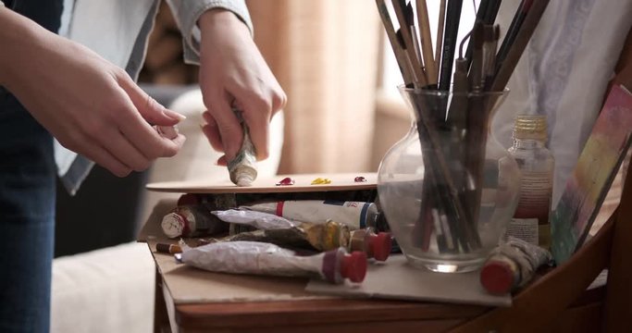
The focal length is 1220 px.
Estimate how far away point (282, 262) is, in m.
0.99
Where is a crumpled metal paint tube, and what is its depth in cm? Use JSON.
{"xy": [243, 158], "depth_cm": 124.4}
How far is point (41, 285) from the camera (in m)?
1.45
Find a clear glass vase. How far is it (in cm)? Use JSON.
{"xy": [448, 181], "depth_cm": 99.0}
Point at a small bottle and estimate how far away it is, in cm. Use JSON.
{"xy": [532, 180], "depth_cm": 108.4}
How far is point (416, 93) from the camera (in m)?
1.00
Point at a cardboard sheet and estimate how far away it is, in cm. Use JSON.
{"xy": [414, 286], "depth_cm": 98.2}
